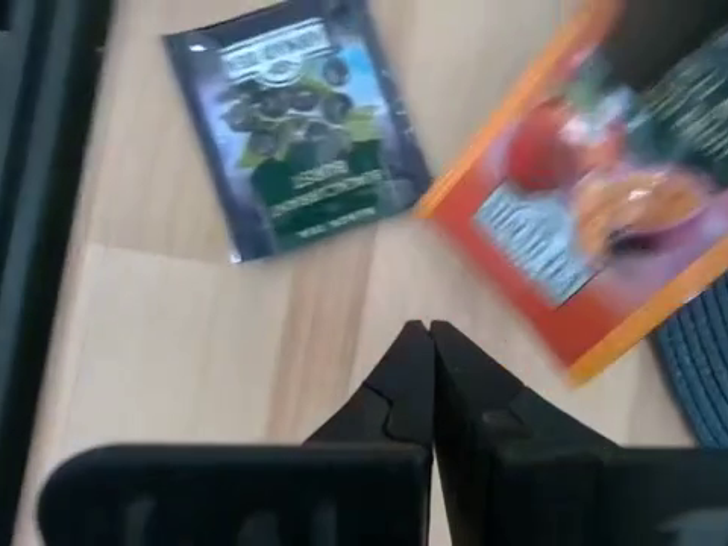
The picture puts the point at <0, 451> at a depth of 15.4 centimeters.
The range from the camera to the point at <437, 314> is 15.8 centimeters.
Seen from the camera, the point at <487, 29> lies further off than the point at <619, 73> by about 5.2 centimeters.
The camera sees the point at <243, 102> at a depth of 15.4 centimeters.
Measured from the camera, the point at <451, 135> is 15.9 centimeters away.
